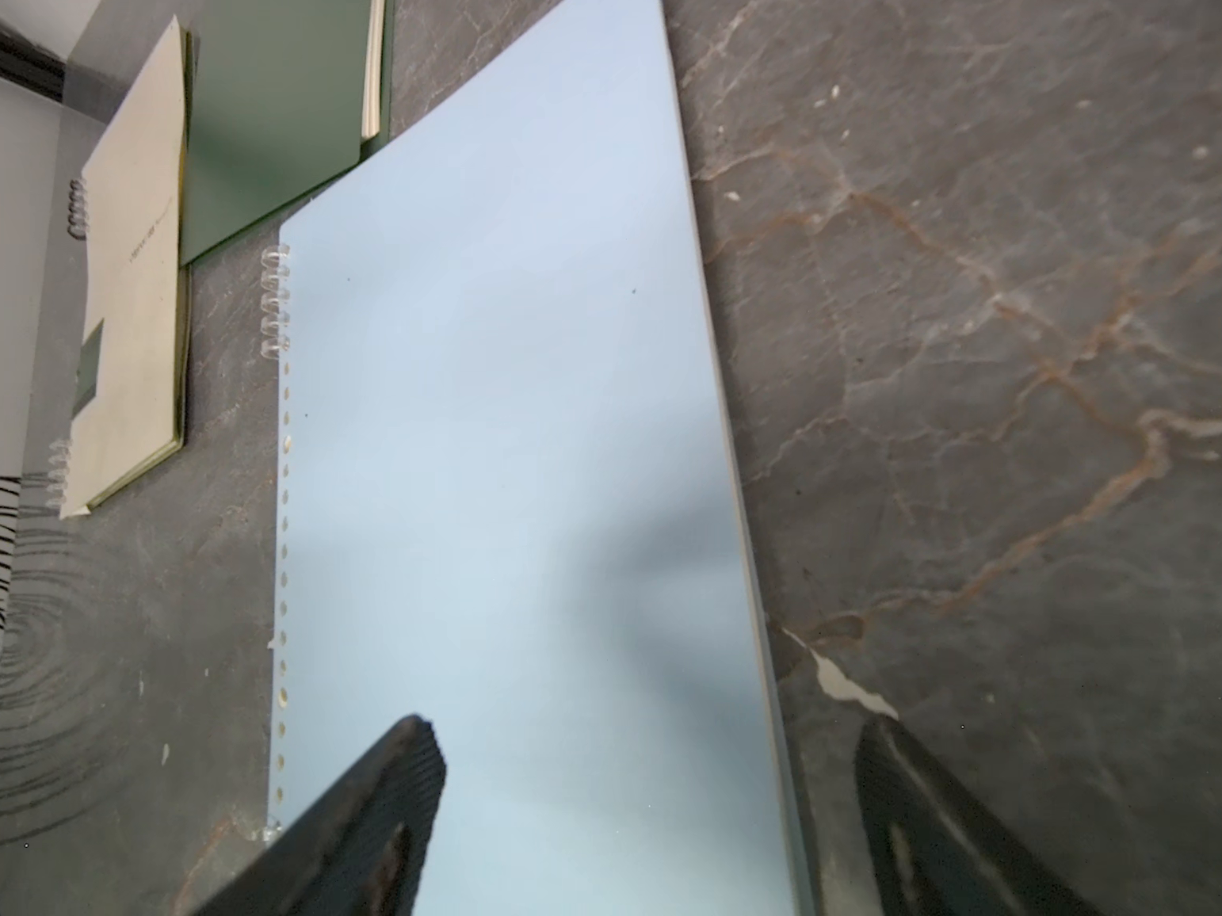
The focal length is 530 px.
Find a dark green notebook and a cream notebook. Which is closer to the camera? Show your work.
Dark green notebook: pixel (275, 125), depth ≈ 25.5 cm
Cream notebook: pixel (127, 409), depth ≈ 31.6 cm
Comparison: 25.5 < 31.6
Closer to the camera: dark green notebook
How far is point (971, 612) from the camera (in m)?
0.092
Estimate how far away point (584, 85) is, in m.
0.147
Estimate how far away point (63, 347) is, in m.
0.443
